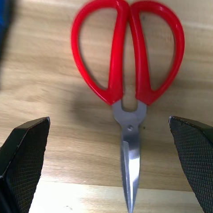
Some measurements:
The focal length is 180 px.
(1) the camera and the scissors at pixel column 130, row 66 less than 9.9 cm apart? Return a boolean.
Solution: false
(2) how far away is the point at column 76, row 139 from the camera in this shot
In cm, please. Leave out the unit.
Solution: 13.6
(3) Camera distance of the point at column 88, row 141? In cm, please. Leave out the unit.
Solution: 13.7
